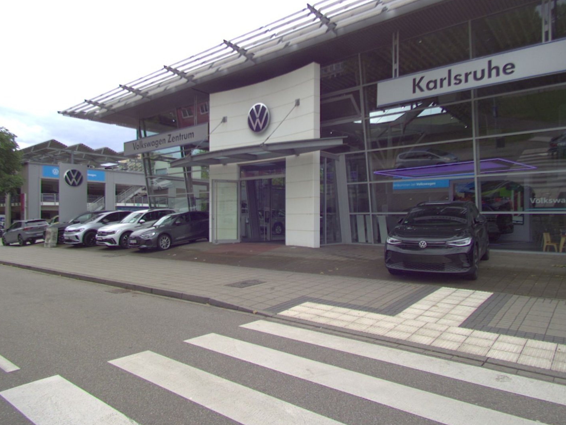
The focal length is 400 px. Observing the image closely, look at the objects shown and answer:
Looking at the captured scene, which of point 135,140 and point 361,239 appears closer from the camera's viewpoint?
point 361,239

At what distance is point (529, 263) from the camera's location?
34.2 feet

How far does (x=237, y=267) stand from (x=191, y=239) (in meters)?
5.76

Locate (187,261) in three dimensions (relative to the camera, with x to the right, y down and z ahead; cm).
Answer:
(-327, 162, 1331)

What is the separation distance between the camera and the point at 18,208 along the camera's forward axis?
44.5 m

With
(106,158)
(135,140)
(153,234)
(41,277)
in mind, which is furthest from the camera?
(106,158)

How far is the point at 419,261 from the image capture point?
8.51 m

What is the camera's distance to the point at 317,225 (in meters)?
13.4

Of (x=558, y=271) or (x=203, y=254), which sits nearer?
(x=558, y=271)

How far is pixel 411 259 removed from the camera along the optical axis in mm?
8281

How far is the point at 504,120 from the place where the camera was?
79.0ft

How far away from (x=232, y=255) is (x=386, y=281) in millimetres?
6245

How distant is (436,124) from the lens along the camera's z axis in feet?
87.4

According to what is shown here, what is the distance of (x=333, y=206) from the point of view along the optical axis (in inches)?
667

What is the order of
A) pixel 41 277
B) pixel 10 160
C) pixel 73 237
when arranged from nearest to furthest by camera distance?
pixel 41 277 < pixel 73 237 < pixel 10 160

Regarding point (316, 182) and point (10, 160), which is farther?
point (10, 160)

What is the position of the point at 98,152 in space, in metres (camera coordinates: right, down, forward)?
(-23.44, -7.35, 49.15)

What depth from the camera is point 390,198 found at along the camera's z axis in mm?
24498

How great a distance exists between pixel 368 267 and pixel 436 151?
25637 millimetres

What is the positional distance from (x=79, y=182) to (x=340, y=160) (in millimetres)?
17373

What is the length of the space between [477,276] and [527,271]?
6.16ft

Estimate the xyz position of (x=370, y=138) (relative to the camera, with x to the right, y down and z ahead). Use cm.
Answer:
(312, -258, 1450)

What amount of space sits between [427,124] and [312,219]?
56.4 feet
